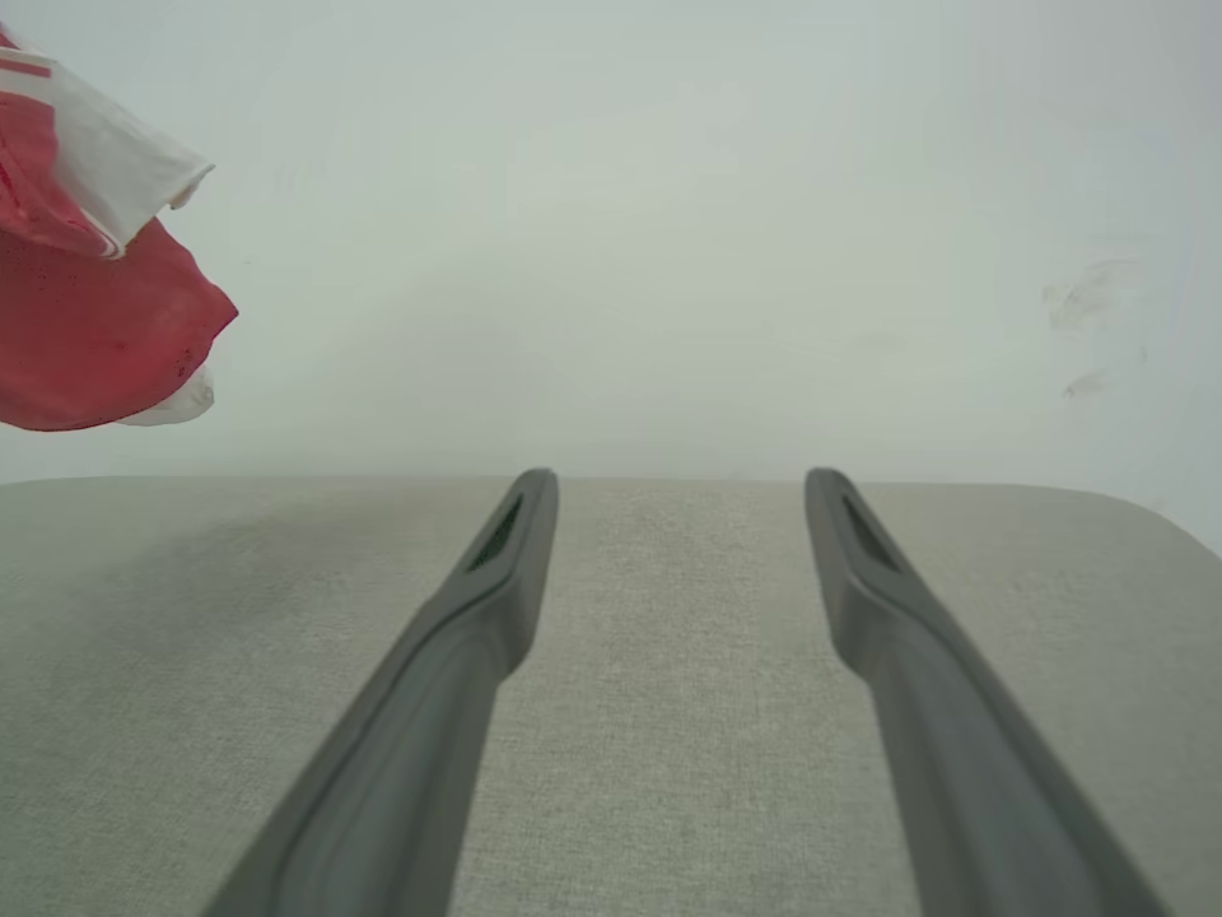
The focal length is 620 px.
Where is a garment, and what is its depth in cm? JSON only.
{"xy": [18, 282], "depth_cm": 23.9}
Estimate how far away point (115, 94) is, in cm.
57.2
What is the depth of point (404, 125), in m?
0.570
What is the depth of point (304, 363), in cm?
68.2
